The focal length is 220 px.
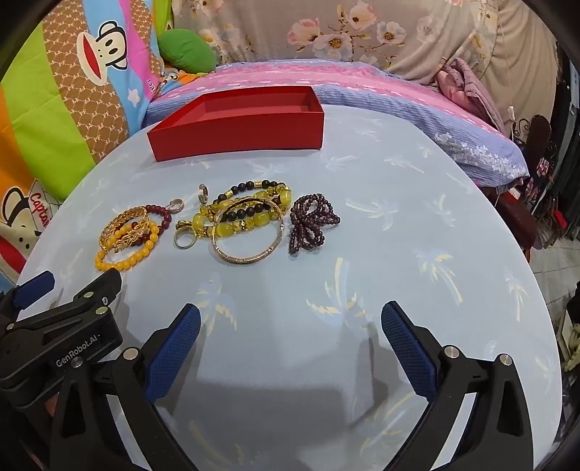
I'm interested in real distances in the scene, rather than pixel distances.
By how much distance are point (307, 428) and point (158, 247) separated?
17.4 cm

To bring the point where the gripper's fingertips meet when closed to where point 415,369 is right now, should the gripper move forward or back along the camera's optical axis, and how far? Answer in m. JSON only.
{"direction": "back", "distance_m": 0.059}

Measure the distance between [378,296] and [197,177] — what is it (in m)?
0.222

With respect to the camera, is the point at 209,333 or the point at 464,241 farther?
the point at 464,241

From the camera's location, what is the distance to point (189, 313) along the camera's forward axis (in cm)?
9.9

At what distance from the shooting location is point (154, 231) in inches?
6.68

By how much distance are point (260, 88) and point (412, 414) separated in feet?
1.782

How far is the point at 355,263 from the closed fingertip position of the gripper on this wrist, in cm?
5.7

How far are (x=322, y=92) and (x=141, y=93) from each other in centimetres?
49.9

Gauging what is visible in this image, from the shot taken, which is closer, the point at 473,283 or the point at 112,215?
the point at 473,283

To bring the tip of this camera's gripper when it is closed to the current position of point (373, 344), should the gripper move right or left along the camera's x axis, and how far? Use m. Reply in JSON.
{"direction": "right", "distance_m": 0.048}

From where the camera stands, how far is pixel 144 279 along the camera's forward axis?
148 mm

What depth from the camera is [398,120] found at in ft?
1.306

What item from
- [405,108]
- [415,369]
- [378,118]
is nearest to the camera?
[415,369]

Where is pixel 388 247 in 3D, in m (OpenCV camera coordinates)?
(0.077, 0.003, 0.166)

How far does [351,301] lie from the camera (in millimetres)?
137

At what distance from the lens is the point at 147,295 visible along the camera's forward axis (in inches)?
5.47

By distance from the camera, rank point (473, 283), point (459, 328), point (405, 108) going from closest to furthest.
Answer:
point (459, 328)
point (473, 283)
point (405, 108)

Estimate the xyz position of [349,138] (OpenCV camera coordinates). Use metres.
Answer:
(0.087, -0.156, 0.300)

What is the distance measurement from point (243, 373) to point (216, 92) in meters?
0.514

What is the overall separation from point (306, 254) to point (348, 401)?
10.4cm

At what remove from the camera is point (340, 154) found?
264mm

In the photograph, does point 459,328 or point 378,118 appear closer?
point 459,328

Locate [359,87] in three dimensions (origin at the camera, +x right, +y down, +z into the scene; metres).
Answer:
(0.198, -0.451, 0.512)

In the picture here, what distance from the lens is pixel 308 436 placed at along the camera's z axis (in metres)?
0.084

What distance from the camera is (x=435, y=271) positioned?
0.491 feet

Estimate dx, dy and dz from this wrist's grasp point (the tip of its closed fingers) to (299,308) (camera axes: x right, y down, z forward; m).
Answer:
(0.004, 0.004, 0.006)
